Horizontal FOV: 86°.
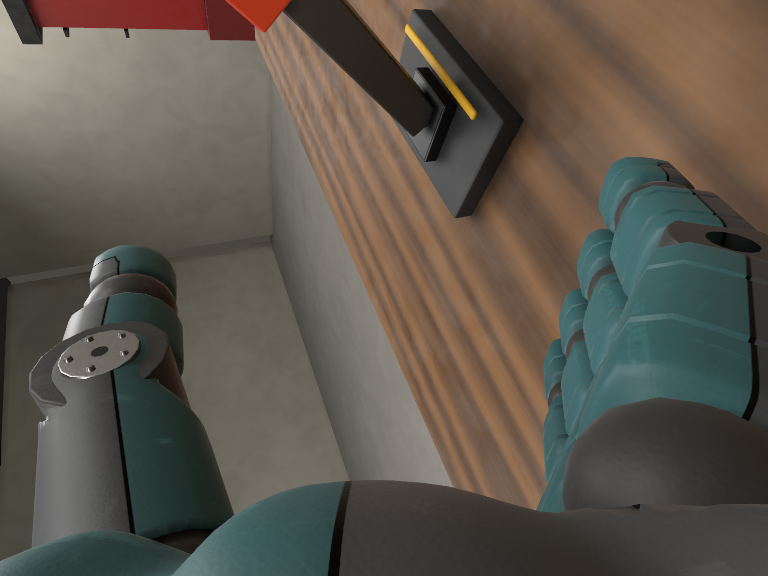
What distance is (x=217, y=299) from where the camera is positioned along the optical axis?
6054mm

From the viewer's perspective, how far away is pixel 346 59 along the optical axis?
246mm

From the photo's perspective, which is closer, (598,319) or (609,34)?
(598,319)

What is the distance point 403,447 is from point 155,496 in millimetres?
3192

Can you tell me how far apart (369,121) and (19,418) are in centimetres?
616.2

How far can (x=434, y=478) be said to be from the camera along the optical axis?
8.682 feet

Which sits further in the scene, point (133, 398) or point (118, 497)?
point (133, 398)

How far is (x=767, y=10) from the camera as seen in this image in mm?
151

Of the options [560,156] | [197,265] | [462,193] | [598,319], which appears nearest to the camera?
[598,319]

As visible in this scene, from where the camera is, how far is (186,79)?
4048 millimetres

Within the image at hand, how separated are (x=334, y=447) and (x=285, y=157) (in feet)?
11.665

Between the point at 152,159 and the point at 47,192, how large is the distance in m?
1.129

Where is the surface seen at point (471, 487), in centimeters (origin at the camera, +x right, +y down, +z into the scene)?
(9.3, 21.2, 44.0)

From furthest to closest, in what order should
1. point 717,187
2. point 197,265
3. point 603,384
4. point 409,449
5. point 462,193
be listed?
point 197,265, point 409,449, point 462,193, point 717,187, point 603,384

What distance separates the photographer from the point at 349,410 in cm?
432.9

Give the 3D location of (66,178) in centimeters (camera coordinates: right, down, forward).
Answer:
(-337.7, -116.5, 440.5)

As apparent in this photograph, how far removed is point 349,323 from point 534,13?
136.04 inches

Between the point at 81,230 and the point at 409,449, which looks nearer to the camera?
the point at 409,449

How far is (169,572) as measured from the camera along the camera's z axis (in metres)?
0.045

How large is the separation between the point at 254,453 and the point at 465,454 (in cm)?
521.5

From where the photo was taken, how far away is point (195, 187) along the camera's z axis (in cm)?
513.2

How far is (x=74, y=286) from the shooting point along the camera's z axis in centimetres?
571.2

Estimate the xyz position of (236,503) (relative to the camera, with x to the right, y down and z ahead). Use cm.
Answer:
(-167.6, 244.8, 470.5)
